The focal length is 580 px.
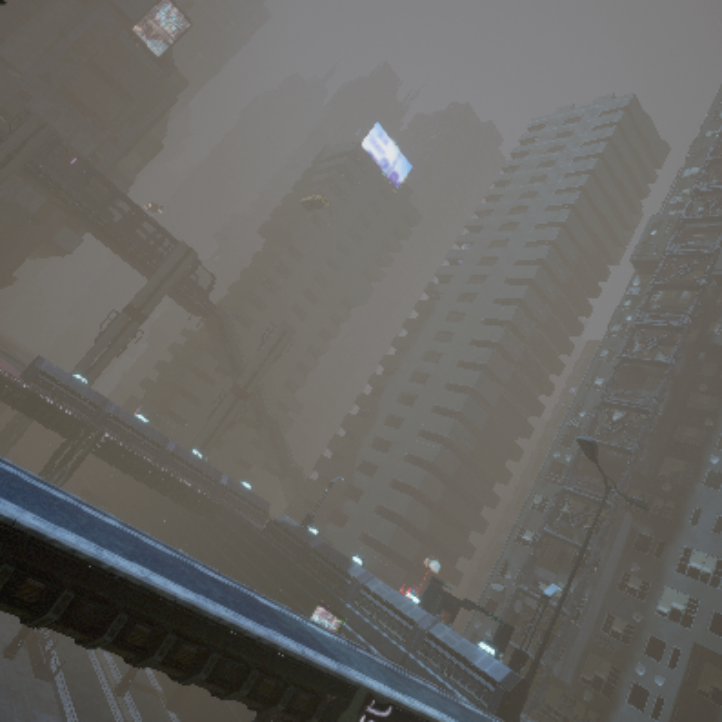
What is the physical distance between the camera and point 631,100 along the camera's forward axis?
73.7 meters

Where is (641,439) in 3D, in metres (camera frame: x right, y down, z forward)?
(21.02, 5.65, 43.68)

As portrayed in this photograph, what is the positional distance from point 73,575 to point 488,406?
55881 mm

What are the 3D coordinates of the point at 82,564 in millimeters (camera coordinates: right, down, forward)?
(-5650, 4069, 12585)

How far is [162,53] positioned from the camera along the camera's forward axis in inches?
2667

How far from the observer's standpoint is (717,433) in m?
42.9

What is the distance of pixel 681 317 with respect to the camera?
47.2m

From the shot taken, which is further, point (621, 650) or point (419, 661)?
point (621, 650)

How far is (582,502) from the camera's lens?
4532 cm

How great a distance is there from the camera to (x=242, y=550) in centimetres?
4760

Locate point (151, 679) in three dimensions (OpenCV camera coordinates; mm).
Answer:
(-14926, 22547, 45049)

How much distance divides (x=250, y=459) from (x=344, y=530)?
23.0m

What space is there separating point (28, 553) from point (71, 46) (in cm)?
6850

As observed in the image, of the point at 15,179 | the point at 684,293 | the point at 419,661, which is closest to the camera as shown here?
the point at 419,661

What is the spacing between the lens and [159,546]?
1703cm

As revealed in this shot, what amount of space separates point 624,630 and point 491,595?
10.4 metres

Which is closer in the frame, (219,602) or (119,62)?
(219,602)

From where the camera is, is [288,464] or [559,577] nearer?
[559,577]

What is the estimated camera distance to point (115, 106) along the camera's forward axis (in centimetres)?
6501

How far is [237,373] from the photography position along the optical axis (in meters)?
67.0

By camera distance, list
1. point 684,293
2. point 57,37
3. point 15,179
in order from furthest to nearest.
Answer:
point 57,37 → point 15,179 → point 684,293

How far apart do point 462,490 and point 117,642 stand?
5397 centimetres

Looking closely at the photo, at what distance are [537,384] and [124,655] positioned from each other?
201 feet
